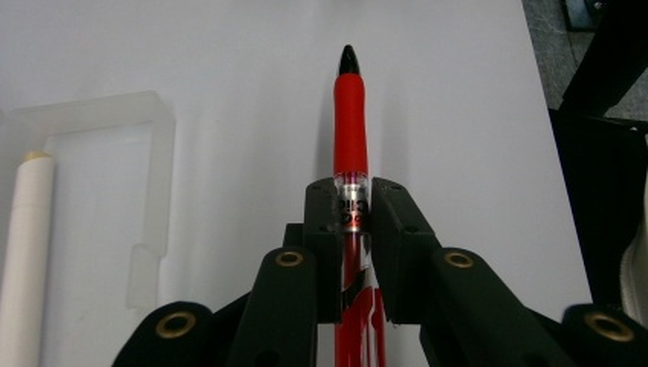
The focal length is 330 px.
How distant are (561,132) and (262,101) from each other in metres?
0.276

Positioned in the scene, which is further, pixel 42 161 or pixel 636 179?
pixel 636 179

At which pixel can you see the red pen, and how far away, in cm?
(350, 115), 9.8 cm

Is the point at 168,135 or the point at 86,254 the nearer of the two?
the point at 86,254

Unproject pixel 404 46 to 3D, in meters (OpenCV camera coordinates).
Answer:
(0.044, -0.075, 0.181)

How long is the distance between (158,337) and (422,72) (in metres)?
0.165

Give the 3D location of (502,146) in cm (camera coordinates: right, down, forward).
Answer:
(8.2, -1.7, 15.3)

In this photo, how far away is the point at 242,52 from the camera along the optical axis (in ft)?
0.615

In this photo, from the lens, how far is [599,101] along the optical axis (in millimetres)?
376

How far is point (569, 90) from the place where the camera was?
1.310 ft

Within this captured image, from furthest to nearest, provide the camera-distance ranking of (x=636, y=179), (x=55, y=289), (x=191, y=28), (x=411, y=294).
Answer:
1. (x=636, y=179)
2. (x=191, y=28)
3. (x=55, y=289)
4. (x=411, y=294)

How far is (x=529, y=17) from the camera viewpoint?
3.432ft

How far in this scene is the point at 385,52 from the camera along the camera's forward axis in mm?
179

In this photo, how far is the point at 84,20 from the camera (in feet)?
0.689

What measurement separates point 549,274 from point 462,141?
66mm

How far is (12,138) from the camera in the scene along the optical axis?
0.165 meters

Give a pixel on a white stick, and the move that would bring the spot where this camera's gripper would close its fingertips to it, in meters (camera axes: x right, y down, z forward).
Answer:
(23, 253), offset (-0.134, 0.021, 0.023)

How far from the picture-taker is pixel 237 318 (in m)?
0.064

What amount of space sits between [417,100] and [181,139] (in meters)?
0.121
